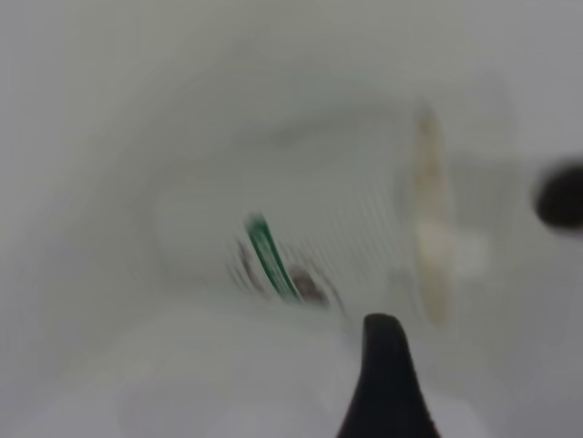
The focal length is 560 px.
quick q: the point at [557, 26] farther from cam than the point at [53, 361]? No
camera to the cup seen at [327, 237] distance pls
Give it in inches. Roughly 11.8 in.
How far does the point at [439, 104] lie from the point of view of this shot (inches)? The depth is 11.0 in.
